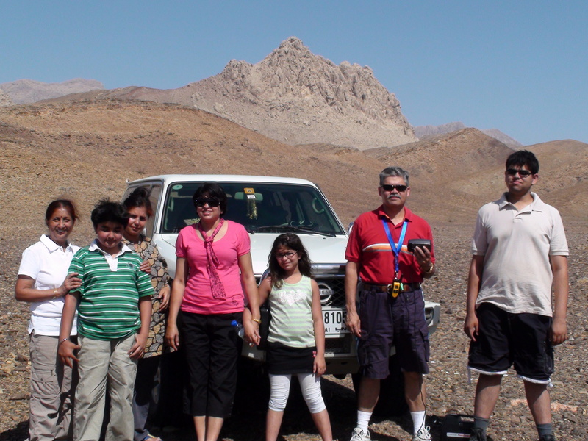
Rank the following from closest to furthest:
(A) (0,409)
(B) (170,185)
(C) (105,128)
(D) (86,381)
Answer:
(D) (86,381)
(A) (0,409)
(B) (170,185)
(C) (105,128)

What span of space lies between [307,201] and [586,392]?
118 inches

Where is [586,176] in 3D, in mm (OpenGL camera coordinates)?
(22983, 3489, -49156)

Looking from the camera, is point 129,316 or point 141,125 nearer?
point 129,316

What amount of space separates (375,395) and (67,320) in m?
2.07

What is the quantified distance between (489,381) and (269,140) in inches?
1598

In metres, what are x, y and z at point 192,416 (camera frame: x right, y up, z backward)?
(-0.70, -1.34, -4.29)

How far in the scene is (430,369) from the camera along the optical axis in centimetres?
612

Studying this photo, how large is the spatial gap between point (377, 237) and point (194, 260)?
1202 millimetres

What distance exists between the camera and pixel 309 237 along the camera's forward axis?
5.43m

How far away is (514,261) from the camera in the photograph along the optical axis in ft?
13.0

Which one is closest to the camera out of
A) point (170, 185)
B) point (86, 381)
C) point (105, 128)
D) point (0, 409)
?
point (86, 381)

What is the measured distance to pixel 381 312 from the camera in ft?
13.4

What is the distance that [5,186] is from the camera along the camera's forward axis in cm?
2375

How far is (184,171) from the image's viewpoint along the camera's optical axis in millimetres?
34125

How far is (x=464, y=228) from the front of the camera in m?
27.7

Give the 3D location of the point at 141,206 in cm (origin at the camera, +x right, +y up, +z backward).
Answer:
(-103, 9, -424)

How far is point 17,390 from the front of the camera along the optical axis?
5.36 metres

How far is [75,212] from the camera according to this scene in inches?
158

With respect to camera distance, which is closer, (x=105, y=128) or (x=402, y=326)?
(x=402, y=326)

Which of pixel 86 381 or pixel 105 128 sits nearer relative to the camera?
pixel 86 381

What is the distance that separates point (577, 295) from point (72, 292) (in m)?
8.27

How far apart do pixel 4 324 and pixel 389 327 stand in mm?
5467
